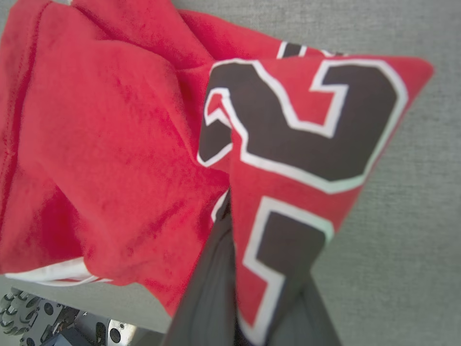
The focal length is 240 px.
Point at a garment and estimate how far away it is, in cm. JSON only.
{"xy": [121, 116], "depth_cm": 13.0}
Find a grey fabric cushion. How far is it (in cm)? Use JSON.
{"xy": [435, 272], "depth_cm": 12.0}
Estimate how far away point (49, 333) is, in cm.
44.6
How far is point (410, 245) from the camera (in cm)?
12.1
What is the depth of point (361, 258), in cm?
12.7
